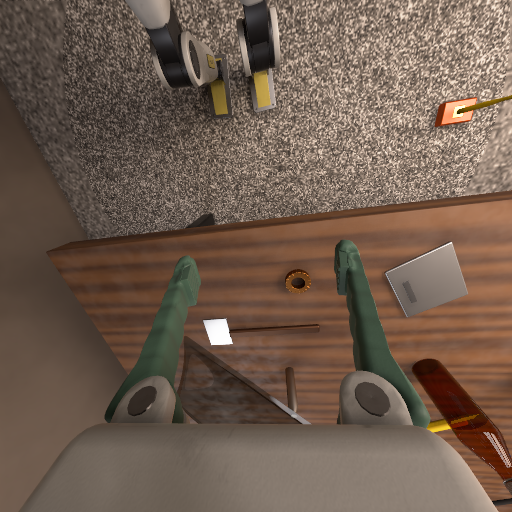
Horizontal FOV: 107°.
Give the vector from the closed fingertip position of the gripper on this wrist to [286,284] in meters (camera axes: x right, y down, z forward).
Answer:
(0.056, 0.052, 0.214)

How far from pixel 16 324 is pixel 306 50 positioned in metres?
1.806

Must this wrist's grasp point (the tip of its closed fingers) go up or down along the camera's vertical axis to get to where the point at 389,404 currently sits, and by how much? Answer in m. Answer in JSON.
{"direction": "down", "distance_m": 0.037}

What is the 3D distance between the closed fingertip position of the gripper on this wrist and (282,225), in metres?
0.191

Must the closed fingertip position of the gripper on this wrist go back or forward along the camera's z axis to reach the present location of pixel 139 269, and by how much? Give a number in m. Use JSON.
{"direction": "forward", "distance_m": 0.237}

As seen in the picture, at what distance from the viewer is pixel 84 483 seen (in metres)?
0.042

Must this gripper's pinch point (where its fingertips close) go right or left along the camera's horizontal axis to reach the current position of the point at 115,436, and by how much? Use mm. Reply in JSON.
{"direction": "left", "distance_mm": 44}

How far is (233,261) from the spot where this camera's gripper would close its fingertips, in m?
0.221

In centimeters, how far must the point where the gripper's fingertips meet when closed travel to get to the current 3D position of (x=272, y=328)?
32.6

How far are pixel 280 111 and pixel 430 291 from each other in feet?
3.136

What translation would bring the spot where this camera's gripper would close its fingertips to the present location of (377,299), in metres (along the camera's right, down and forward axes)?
(0.257, 0.088, 0.234)

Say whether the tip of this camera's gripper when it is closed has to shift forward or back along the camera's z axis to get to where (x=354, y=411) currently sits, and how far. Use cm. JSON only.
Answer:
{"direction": "back", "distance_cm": 12.1}

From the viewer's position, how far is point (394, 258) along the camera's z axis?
0.366 m

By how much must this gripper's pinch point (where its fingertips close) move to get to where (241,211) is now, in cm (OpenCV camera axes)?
(-9.4, -27.2, 95.1)

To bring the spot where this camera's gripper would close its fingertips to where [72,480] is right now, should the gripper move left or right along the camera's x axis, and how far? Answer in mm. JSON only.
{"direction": "left", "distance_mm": 49}

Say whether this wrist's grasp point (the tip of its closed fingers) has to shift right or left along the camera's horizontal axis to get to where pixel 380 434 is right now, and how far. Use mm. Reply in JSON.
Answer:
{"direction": "right", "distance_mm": 21}

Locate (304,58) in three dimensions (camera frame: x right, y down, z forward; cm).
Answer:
(21.0, -85.7, 82.0)

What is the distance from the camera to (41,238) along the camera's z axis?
3.335 ft

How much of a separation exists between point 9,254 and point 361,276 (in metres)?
1.448

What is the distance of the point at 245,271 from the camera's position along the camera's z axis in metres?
0.400
